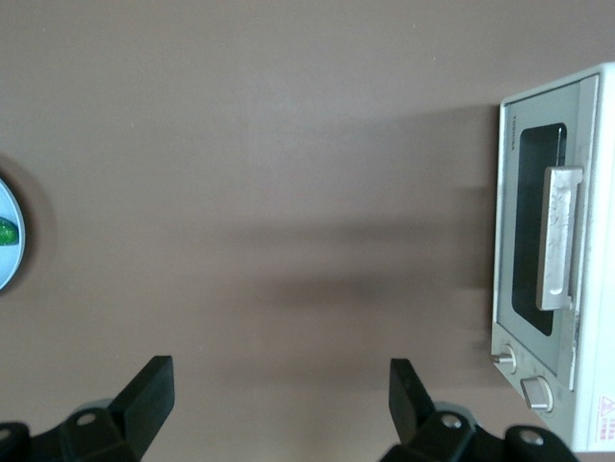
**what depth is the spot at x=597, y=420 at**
0.349 meters

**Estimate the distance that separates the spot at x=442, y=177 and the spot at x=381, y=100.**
0.135 meters

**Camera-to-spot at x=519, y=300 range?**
0.449 meters

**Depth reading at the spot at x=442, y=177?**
0.515 meters

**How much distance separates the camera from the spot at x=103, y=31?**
0.488 meters

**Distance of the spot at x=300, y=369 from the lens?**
0.569 meters

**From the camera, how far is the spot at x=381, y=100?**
0.499 meters

